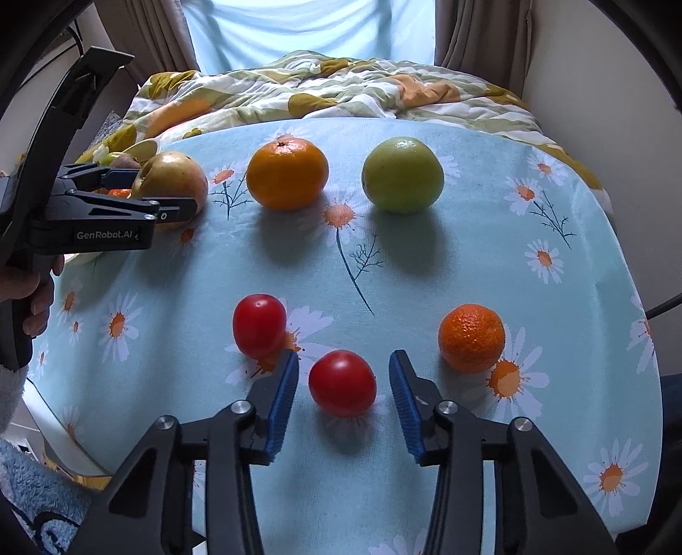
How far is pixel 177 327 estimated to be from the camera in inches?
6.13

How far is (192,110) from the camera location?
0.621m

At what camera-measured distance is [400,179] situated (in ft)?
0.479

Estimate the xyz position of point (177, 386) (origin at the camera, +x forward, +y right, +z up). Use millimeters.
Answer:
(138, -106, -61)

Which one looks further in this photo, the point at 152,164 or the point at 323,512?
the point at 152,164

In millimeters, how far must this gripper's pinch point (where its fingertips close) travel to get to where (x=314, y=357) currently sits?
20

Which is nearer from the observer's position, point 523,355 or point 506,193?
point 523,355

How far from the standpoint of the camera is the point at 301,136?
238mm

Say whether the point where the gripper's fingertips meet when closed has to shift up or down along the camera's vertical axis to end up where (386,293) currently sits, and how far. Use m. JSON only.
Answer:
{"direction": "up", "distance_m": 0.035}

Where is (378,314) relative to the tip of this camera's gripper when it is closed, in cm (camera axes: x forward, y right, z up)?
(2.1, 2.0, 2.3)

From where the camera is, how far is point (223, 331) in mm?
152

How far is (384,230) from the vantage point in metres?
0.175

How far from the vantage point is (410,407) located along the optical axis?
0.080m

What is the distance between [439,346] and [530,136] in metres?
0.678

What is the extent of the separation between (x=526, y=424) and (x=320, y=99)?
74.1 centimetres

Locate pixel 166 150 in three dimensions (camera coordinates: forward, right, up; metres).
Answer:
(0.274, -0.252, 0.203)

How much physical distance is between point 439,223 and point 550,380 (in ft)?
0.440

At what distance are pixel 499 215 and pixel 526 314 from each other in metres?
0.083

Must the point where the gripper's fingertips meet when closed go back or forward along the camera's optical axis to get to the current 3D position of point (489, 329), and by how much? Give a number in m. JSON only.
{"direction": "back", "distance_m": 0.019}

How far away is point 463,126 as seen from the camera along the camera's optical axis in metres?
0.536

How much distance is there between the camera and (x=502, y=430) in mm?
66

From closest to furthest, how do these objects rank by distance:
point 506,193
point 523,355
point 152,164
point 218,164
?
1. point 523,355
2. point 152,164
3. point 506,193
4. point 218,164

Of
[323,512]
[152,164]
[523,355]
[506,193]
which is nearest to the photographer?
[323,512]

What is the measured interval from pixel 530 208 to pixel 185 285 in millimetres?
291

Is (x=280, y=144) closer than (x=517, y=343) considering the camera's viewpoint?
No

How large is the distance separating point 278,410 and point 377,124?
0.914 feet

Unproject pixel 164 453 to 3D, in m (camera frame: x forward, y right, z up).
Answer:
(0.049, -0.049, -0.045)
